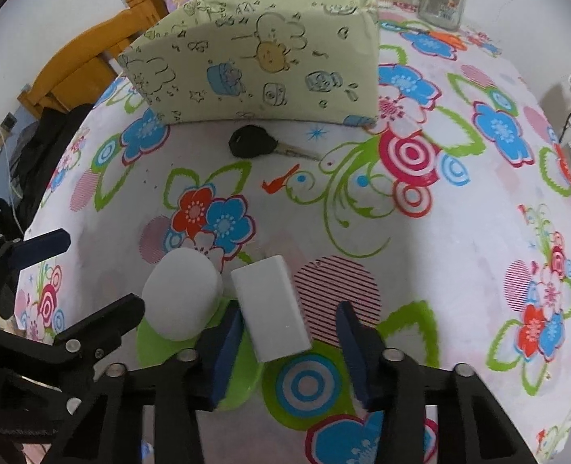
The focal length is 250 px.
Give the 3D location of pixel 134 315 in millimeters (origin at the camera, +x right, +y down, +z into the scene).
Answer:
(-74, 40, 100)

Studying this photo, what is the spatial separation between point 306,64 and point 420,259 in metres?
0.140

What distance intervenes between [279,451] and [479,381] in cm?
12.2

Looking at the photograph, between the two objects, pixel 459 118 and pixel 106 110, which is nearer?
pixel 459 118

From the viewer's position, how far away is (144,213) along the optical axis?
18.3 centimetres

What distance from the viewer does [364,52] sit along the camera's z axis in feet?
0.360

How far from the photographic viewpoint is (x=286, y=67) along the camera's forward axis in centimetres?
13.4

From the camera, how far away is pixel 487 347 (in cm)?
10.7

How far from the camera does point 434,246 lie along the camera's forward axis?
0.137 m

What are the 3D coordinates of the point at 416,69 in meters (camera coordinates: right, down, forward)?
(0.141, -0.181, 0.201)

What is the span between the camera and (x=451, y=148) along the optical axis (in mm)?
160

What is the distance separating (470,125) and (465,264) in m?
0.136

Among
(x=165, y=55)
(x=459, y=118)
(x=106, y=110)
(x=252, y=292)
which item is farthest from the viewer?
(x=106, y=110)

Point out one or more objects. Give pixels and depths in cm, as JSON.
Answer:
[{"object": "white domed lamp", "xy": [181, 291], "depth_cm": 12.6}, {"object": "white rectangular plug-in charger", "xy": [271, 307], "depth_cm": 10.5}]

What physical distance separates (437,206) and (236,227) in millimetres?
137

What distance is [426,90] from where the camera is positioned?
7.36 inches

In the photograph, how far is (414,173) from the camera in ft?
0.516
